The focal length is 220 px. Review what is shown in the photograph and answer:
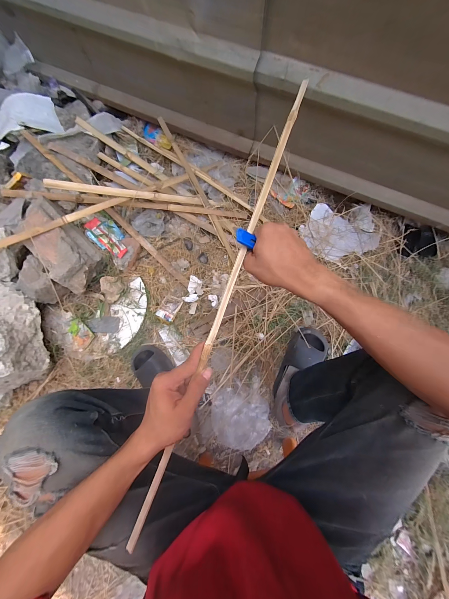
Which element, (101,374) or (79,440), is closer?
(79,440)

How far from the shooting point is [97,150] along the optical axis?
2.998 ft

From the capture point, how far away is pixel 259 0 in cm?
50.9

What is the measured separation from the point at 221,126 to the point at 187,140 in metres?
0.174

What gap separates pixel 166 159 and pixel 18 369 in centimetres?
91.4

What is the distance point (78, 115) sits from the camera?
0.920m

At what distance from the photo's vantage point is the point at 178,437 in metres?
0.294

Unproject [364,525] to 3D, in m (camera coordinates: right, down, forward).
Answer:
(0.212, 0.341, 0.332)

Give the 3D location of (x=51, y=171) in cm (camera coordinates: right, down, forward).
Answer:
(-68.5, -50.8, 87.2)

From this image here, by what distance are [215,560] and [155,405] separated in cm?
22.4

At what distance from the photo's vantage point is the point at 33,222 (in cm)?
74.4

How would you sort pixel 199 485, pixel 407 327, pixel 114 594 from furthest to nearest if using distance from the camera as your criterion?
pixel 114 594 → pixel 199 485 → pixel 407 327

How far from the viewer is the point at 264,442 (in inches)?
28.62

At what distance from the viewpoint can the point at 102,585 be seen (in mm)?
639

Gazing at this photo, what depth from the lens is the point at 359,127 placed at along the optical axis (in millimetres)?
687

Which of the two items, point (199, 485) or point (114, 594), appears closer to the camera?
point (199, 485)

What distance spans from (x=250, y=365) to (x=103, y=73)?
4.277 feet

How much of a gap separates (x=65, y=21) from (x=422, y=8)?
3.579ft

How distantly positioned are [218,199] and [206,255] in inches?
8.90

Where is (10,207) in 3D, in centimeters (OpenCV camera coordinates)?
(-78.7, -33.7, 80.8)

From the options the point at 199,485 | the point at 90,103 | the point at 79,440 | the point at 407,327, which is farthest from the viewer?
the point at 90,103

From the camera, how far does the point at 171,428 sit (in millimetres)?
287

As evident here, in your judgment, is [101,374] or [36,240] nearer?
[36,240]
